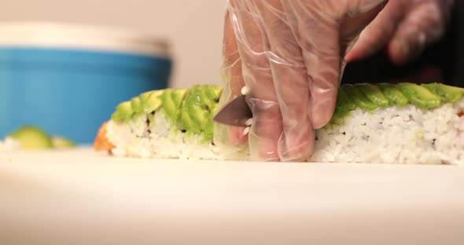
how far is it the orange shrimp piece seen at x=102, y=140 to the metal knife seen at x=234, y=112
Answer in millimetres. 127
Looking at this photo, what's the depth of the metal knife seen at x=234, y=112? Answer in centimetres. 45.4
